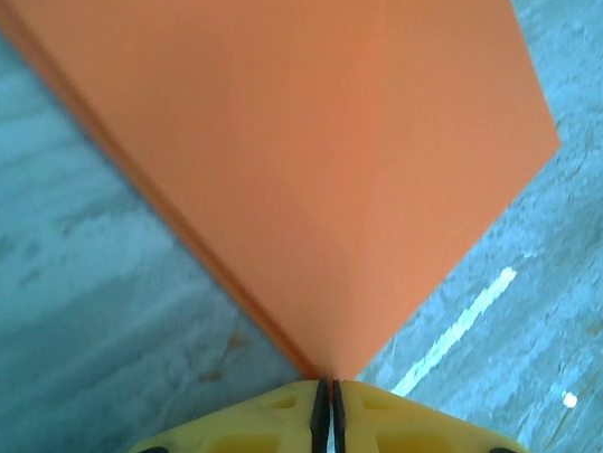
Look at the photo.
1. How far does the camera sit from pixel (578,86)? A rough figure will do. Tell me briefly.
The depth at pixel (578,86) is 121 millimetres.
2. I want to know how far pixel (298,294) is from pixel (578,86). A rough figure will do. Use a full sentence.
Measured point to point, pixel (298,294) and pixel (578,86) are 101 millimetres apart.
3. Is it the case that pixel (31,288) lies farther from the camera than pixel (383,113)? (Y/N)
N
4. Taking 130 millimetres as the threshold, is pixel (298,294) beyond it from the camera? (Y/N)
N
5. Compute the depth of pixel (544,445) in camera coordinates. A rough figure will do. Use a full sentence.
In this image, the depth of pixel (544,445) is roughly 136 millimetres.
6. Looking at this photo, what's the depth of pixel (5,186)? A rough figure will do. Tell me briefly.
Pixel (5,186) appears at a camera distance of 64 millimetres.
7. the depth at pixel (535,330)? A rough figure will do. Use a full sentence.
In this image, the depth of pixel (535,330) is roughly 126 millimetres.
